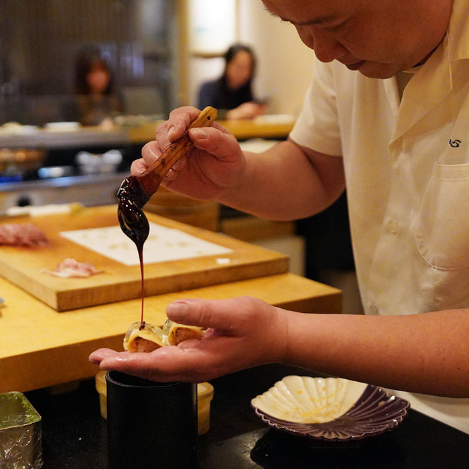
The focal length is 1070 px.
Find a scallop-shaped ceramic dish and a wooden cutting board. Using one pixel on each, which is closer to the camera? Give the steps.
Scallop-shaped ceramic dish: at (329, 408), depth: about 110.9 cm
Wooden cutting board: at (113, 271), depth: about 137.2 cm
Compare the depths: 110.9 < 137.2
Closer: scallop-shaped ceramic dish
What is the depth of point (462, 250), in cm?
110.9
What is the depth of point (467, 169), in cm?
107.8
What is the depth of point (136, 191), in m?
1.098
